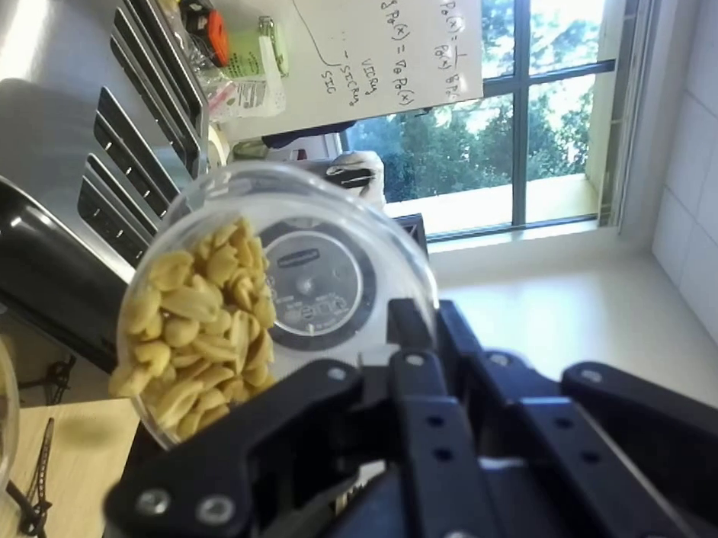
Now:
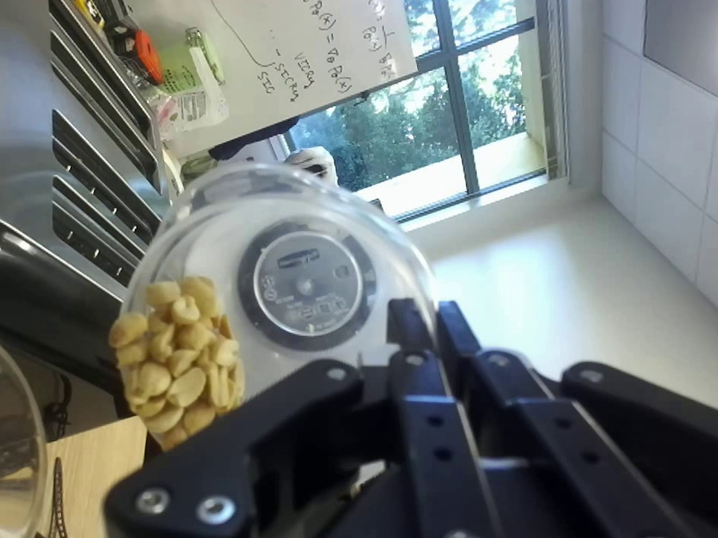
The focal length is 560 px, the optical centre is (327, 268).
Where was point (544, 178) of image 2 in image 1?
[594, 224]
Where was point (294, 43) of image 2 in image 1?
[365, 47]
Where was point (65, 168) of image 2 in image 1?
[104, 145]
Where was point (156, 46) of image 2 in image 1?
[227, 28]
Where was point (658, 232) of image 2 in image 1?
[702, 300]
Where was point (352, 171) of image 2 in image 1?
[401, 180]
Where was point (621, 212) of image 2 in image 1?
[667, 273]
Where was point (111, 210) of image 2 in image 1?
[142, 193]
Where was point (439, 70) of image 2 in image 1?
[508, 95]
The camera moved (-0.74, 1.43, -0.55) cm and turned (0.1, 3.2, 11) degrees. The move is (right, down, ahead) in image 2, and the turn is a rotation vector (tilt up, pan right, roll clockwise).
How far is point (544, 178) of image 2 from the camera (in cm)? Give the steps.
In image 1: (594, 224)
Lens distortion: small
Corrected for the turn = (594, 224) rotated by (-0.1, -3.2, -11) degrees = (544, 180)
Parallax in y = 180 - 178 = 2 px, too small to triangulate
Depth ~ 437.9 cm
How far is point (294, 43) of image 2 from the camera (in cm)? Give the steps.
In image 1: (365, 47)
Lens distortion: small
Corrected for the turn = (365, 47) rotated by (-0.1, -3.2, -11) degrees = (291, 48)
Parallax in y = 48 - 43 = 5 px, too small to triangulate
Depth ~ 119.7 cm
